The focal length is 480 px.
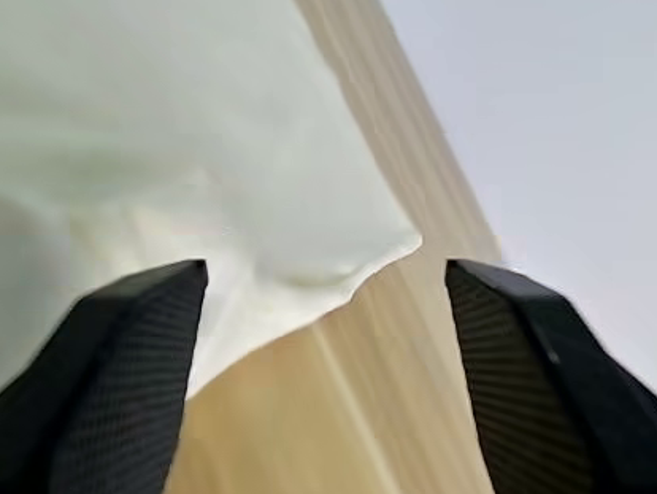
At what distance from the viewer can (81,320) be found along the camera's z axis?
0.07 metres

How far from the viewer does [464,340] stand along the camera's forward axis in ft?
0.31

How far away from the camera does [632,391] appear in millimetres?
64

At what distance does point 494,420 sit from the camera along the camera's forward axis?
81mm

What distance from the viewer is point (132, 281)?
0.08 metres

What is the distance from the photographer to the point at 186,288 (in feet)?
0.29

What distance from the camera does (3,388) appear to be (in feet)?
0.19

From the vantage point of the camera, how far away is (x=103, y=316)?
6.6 cm
